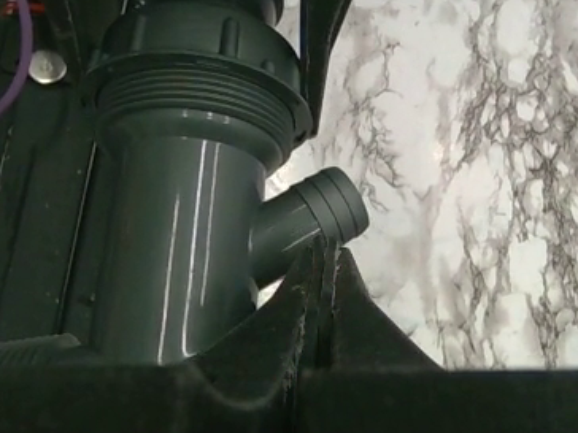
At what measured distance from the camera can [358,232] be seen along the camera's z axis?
0.599 feet

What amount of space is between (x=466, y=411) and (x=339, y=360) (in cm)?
5.0

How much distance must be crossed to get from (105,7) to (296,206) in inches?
3.51

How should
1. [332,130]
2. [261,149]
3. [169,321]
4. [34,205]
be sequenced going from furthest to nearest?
[332,130], [34,205], [261,149], [169,321]

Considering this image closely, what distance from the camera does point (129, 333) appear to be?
154 mm

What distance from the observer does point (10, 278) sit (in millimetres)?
488

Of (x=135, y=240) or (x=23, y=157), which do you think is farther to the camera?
(x=23, y=157)

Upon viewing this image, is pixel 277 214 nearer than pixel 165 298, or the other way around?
pixel 165 298

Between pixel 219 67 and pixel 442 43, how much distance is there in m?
0.492

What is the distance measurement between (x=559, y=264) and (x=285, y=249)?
475 millimetres

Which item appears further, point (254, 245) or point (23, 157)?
point (23, 157)

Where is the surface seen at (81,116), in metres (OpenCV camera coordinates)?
(-0.169, -0.083, 0.526)

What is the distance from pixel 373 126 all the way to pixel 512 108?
15.1 centimetres

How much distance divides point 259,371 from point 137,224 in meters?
0.091

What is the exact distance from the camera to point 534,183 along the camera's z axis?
587mm

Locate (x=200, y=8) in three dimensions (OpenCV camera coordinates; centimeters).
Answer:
(-2.4, -5.7, 17.1)

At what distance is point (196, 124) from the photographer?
0.165 metres

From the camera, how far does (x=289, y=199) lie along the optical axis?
0.179 metres

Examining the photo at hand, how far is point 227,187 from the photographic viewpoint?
0.167m

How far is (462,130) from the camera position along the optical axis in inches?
23.10

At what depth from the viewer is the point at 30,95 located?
1.710 feet

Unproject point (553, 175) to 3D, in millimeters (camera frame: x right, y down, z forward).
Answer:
(262, -41, 594)

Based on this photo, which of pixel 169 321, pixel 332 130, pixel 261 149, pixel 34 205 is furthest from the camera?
pixel 332 130
